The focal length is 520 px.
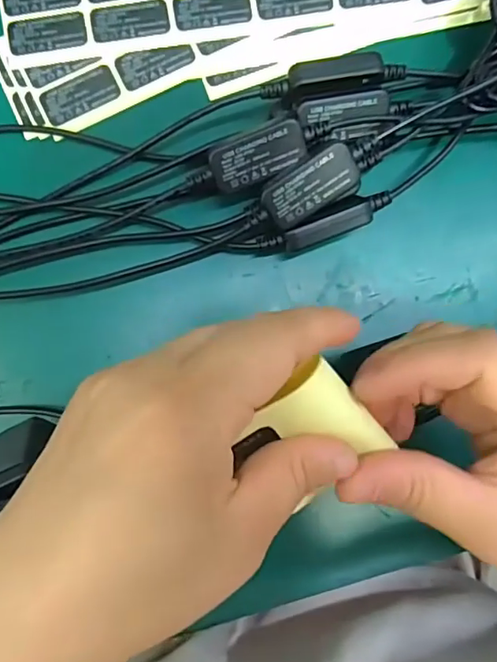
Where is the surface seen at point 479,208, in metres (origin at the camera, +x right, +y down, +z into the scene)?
(0.117, -0.062, 0.278)

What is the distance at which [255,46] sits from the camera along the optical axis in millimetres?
265

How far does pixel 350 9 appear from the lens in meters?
0.269

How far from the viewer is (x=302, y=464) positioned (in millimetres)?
156

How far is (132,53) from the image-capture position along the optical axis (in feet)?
0.849

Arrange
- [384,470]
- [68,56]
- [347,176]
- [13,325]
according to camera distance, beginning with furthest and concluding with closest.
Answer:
[13,325] > [68,56] > [347,176] > [384,470]

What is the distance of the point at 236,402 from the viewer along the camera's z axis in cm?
12.5

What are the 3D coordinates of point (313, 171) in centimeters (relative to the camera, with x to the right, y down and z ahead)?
(2.8, -6.8, 23.0)

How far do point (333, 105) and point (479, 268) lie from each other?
10.9 cm

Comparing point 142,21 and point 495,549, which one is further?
point 142,21

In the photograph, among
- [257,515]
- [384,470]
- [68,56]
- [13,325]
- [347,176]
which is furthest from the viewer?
[13,325]

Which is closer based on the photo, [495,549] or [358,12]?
[495,549]

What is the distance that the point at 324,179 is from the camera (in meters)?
0.232

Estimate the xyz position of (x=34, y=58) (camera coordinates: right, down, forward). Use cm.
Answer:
(-10.4, -13.2, 25.4)

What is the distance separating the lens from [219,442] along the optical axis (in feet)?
0.400

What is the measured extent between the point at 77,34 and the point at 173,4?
0.162 feet

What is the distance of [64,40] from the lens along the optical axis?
0.255 metres

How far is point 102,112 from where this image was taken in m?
0.257

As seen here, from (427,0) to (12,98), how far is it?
21.2 centimetres

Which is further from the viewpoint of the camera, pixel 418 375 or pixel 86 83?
pixel 86 83

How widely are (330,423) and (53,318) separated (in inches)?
7.23

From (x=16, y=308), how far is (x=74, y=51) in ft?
0.437

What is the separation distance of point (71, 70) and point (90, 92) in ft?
0.046
